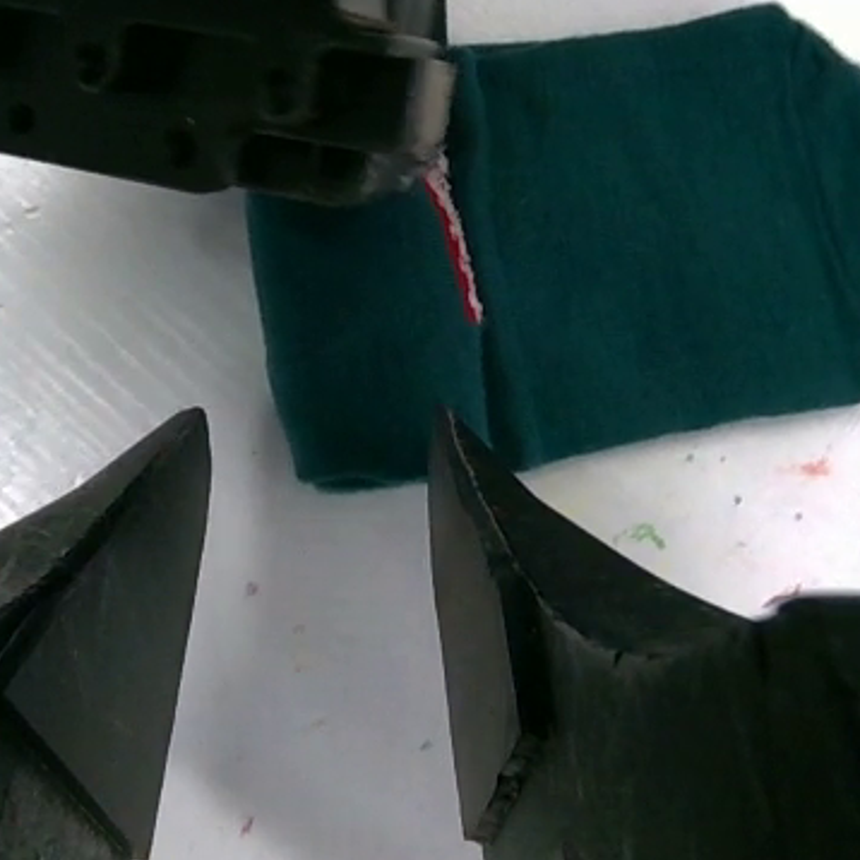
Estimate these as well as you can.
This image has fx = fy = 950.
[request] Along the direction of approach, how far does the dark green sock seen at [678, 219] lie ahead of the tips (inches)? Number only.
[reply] 2.3
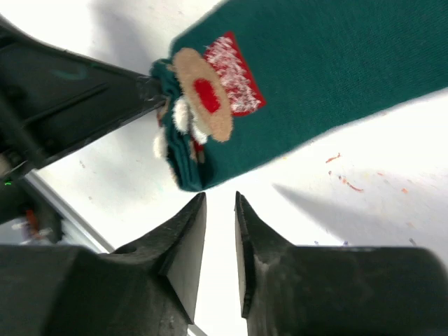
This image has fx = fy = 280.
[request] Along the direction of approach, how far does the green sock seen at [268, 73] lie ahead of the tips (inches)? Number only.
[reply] 1.5
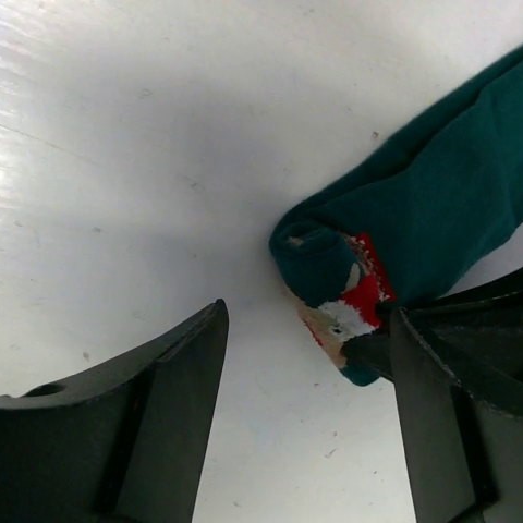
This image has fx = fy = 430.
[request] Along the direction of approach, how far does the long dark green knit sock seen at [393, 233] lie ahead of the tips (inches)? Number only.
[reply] 2.1
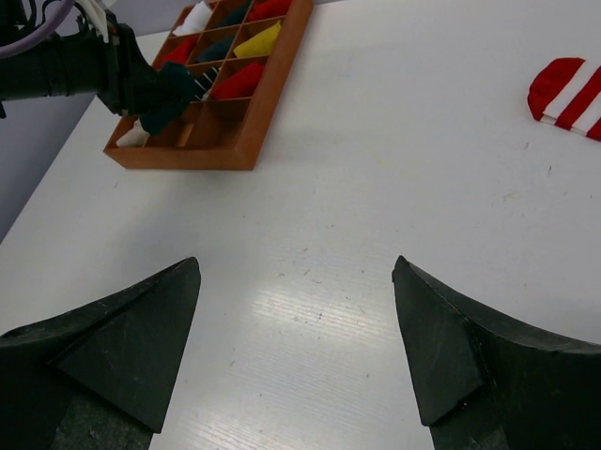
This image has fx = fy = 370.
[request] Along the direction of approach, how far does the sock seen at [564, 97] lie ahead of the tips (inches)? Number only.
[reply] 10.3
